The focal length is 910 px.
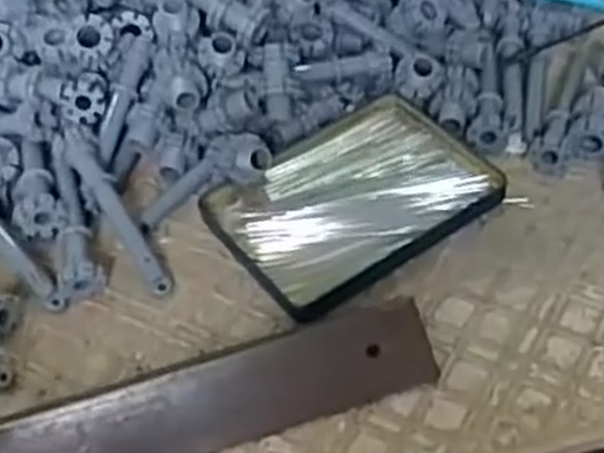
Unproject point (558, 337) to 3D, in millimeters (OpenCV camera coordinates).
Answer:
(111, 48, 388)

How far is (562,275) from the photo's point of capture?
1.350ft

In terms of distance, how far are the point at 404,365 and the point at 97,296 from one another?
0.155 m

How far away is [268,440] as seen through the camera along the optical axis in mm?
373

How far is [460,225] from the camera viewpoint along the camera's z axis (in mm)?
438

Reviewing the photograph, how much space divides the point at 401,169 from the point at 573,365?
14.0 cm

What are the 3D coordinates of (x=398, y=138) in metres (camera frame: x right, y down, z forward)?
(0.051, -0.046, 0.483)

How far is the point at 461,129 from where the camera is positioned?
47.4cm

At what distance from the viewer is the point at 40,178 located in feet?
1.509

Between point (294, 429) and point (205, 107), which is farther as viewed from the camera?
point (205, 107)

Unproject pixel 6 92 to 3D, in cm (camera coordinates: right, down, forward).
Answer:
(-15.2, -6.9, 48.2)

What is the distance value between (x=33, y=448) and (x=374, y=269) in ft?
0.544

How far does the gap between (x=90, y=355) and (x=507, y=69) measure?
0.895 ft

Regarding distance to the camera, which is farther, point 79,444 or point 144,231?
point 144,231

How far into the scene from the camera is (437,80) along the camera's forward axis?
485mm

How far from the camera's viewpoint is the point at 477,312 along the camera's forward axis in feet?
1.321

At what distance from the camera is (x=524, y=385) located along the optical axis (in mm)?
373

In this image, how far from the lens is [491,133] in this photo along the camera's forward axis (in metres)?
0.467

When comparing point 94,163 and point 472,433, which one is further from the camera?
point 94,163

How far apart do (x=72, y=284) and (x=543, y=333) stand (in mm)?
215
